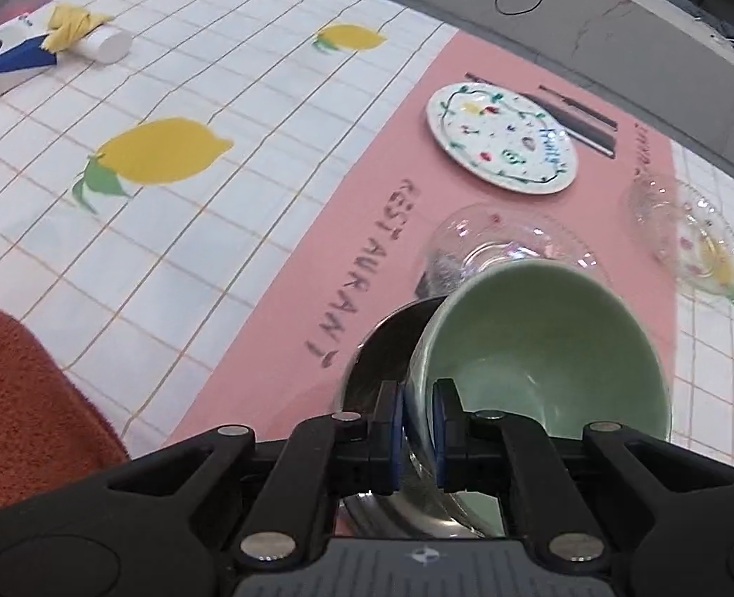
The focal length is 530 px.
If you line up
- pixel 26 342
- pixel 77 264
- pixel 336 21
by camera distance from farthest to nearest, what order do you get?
1. pixel 336 21
2. pixel 77 264
3. pixel 26 342

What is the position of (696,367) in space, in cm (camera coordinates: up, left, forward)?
(-5.9, -26.0, 35.8)

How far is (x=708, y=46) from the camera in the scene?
3.733 feet

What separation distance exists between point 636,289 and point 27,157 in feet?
1.614

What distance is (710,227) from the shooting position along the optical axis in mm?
462

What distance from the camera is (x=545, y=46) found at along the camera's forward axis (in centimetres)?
136.1

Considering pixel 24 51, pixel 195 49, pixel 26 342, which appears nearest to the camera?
pixel 26 342

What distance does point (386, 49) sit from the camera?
0.490 metres

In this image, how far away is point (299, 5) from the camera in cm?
50.8

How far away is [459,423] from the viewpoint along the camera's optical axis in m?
0.112

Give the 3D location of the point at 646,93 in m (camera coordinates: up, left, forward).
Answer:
(0.614, -0.833, 1.334)

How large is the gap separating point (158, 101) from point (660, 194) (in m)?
0.481

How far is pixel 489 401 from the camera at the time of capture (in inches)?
7.37

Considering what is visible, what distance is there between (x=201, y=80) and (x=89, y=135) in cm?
11.1

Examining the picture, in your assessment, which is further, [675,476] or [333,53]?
[333,53]

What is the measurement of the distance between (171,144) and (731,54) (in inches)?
63.23

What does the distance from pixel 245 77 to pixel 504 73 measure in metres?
0.278

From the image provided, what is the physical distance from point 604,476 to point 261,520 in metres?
0.058

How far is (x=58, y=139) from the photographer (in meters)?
0.344

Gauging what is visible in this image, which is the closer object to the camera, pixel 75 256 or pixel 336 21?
pixel 75 256

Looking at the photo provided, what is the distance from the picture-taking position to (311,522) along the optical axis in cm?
6.8

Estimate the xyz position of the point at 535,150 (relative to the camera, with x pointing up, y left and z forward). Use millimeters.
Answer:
(134, -151, 446)

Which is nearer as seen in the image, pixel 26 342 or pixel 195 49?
pixel 26 342
